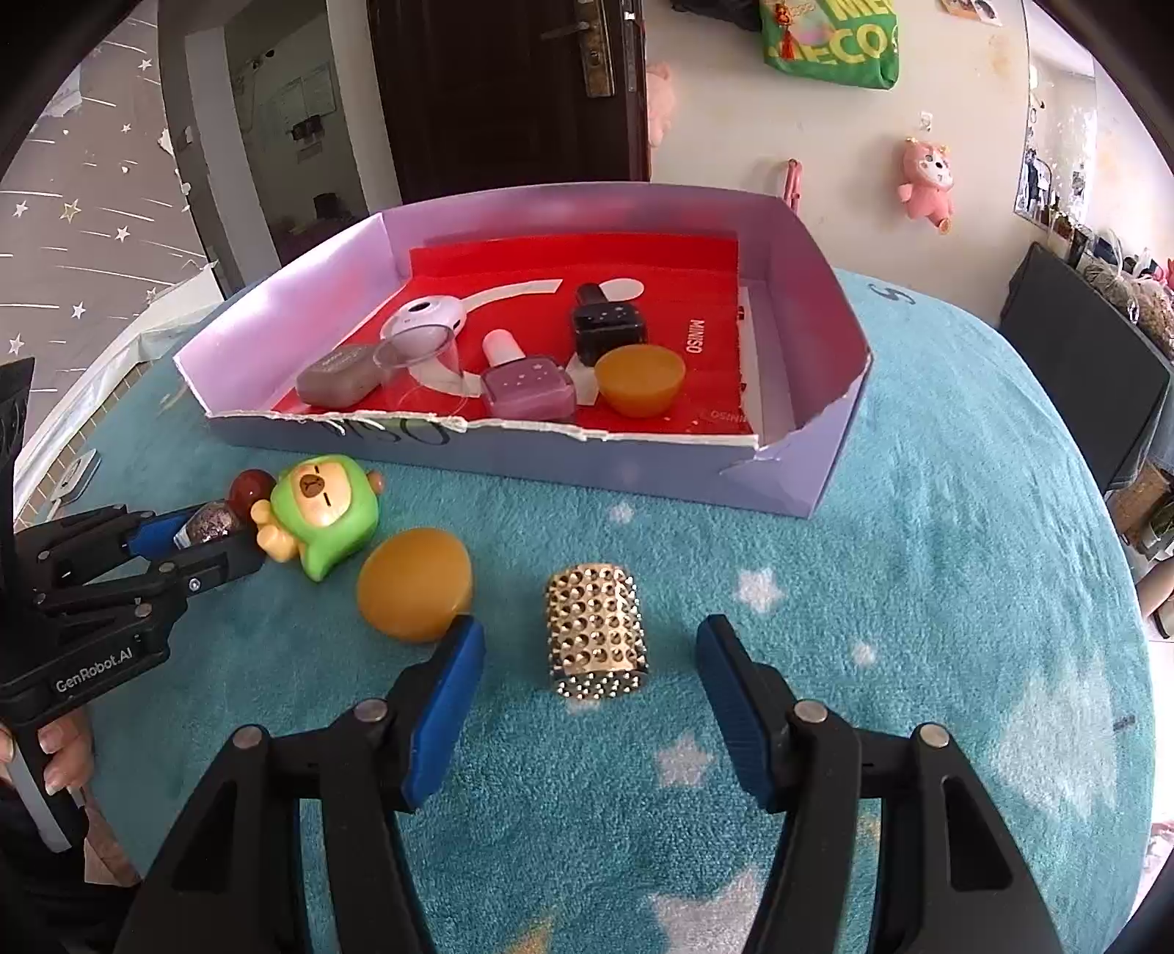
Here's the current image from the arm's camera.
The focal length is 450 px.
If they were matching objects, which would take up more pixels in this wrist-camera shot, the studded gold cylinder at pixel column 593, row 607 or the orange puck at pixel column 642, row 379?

the studded gold cylinder

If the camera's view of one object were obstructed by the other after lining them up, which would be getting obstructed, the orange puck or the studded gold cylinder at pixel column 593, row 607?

the orange puck

